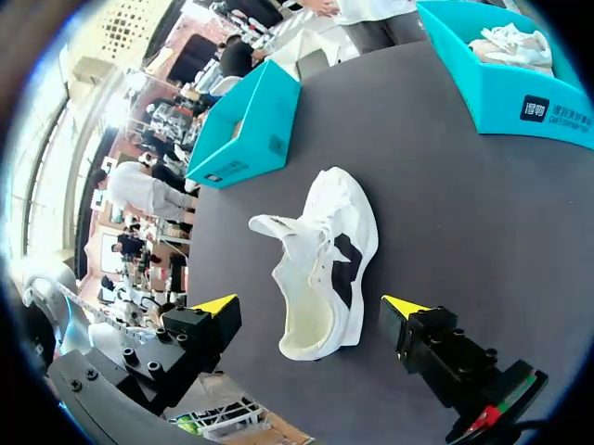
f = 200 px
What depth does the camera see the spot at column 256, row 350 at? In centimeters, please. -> The depth is 40.4 centimeters.
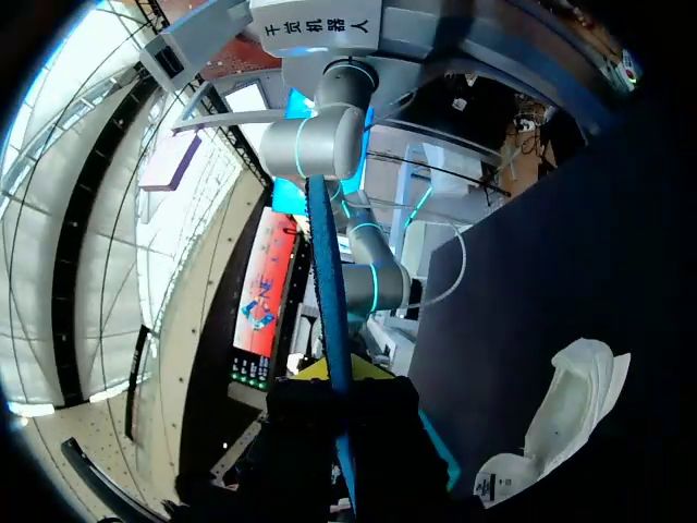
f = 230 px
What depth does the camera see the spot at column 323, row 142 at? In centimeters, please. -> The depth is 33.1 centimeters.
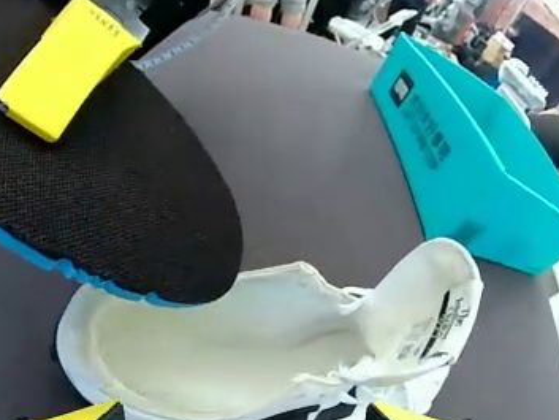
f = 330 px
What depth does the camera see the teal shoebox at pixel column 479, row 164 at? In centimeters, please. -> The depth is 32.8 centimeters.
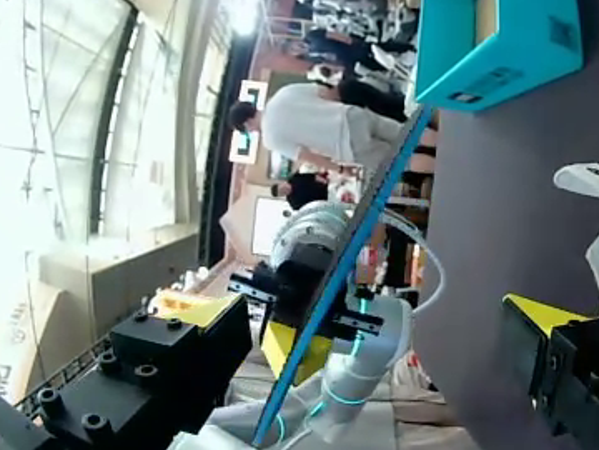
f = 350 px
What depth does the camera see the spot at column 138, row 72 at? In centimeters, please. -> The depth is 576.9 centimeters.
